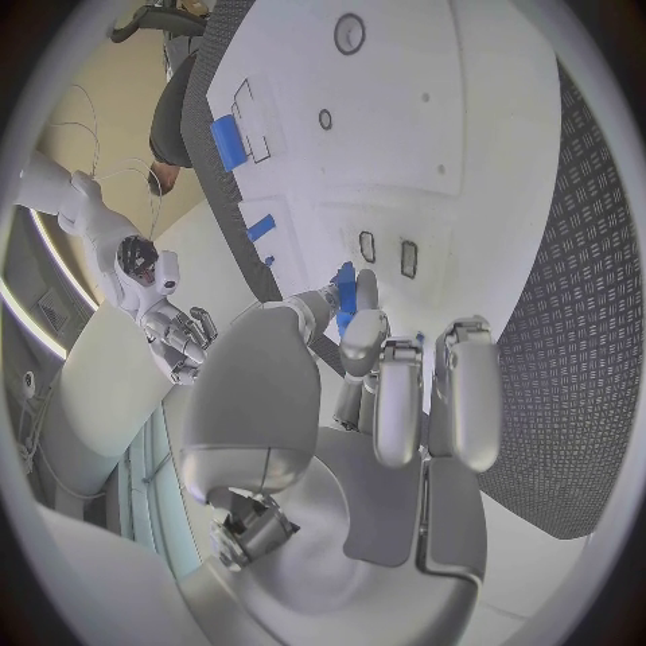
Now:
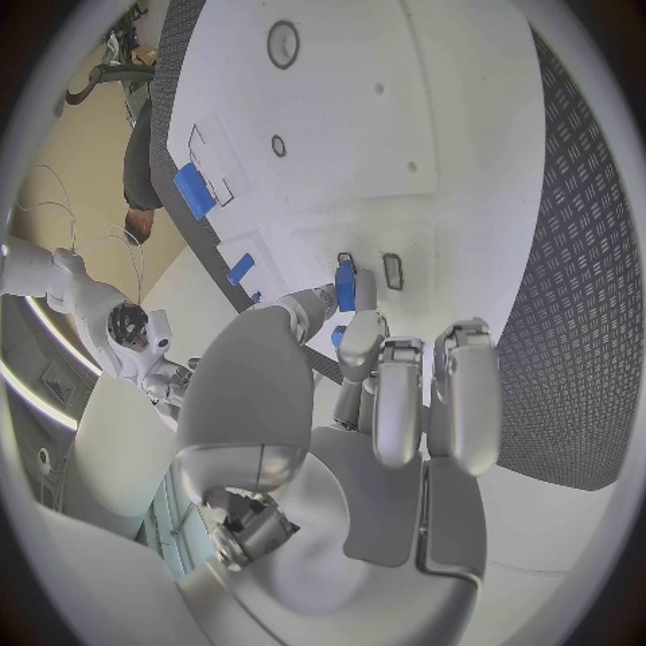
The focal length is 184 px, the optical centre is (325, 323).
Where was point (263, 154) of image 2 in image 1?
[308, 123]
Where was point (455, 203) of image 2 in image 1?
[473, 210]
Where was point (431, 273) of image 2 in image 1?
[442, 269]
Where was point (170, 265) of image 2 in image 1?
[182, 217]
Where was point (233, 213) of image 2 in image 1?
[263, 173]
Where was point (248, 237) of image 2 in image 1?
[273, 199]
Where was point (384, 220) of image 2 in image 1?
[409, 209]
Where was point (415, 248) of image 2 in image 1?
[432, 241]
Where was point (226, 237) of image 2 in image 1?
[250, 196]
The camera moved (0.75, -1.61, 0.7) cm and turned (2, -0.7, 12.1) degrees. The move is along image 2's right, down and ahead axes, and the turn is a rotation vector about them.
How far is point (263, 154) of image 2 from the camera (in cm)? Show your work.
Same point in image 1: (308, 123)
Lens distortion: too large to triangulate
Estimated depth ≈ 10.4 cm
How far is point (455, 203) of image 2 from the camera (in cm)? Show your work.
Same point in image 1: (473, 210)
Lens distortion: too large to triangulate
Estimated depth ≈ 6.3 cm
